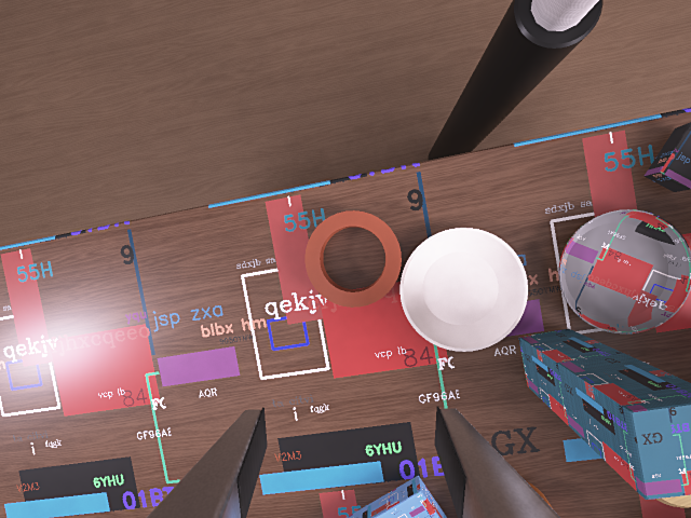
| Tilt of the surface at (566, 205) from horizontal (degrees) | 0 |
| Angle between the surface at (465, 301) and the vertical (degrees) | 90 |
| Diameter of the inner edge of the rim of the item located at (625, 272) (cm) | 13.1 |
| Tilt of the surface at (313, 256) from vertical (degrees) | 89 |
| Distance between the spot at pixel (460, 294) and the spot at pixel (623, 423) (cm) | 19.4 |
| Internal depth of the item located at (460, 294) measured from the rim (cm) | 1.4 |
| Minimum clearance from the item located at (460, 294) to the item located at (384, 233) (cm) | 0.4 |
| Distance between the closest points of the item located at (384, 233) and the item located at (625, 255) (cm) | 17.1 |
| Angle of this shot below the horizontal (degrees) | 84 |
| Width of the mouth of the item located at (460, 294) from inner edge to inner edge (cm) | 13.4 |
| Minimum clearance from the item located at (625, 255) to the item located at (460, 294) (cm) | 3.3 |
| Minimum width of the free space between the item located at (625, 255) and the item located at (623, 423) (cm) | 1.4 |
